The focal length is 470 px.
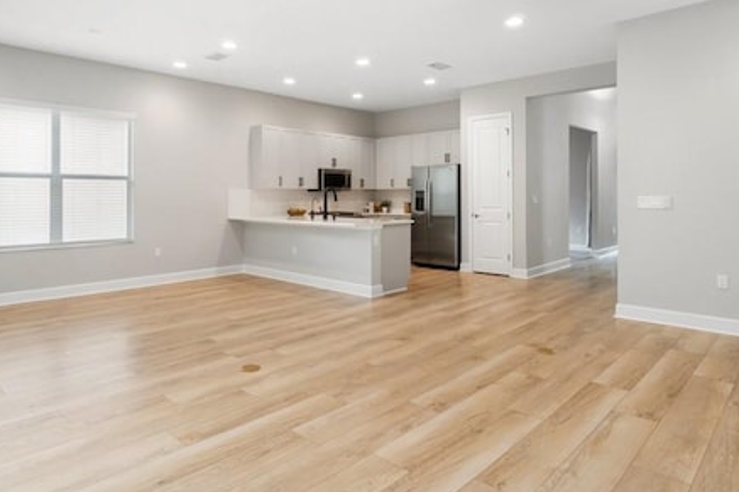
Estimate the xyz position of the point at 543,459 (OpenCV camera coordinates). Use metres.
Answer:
(0.79, 0.97, 2.30)

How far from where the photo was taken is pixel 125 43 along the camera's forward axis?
4.95 meters

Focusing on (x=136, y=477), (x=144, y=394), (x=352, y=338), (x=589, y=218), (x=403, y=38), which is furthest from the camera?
(x=589, y=218)

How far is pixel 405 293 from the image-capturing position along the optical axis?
19.8 ft

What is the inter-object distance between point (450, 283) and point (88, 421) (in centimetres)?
504

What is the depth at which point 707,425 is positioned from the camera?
105 inches

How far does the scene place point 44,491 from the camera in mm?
1927

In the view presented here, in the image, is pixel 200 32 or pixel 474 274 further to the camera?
pixel 474 274

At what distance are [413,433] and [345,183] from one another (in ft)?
21.3

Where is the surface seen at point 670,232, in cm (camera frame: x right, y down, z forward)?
(280, -15, 459)

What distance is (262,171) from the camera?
291 inches

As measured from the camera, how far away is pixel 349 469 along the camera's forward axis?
2157mm

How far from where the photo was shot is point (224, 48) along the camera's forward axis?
205 inches

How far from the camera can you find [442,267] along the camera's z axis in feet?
26.7

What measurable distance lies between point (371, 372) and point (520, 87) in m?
5.25

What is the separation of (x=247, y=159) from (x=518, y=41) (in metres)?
4.34

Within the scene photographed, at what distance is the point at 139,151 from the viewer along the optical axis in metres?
6.11

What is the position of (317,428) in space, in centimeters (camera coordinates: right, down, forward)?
(-28, 94, 252)

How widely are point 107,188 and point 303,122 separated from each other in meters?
3.56

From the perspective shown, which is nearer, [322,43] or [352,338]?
[352,338]

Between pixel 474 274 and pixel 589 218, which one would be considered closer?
pixel 474 274

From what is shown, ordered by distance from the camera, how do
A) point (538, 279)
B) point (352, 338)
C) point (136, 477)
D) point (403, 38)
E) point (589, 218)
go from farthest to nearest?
point (589, 218) > point (538, 279) > point (403, 38) > point (352, 338) > point (136, 477)

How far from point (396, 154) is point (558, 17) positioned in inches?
188
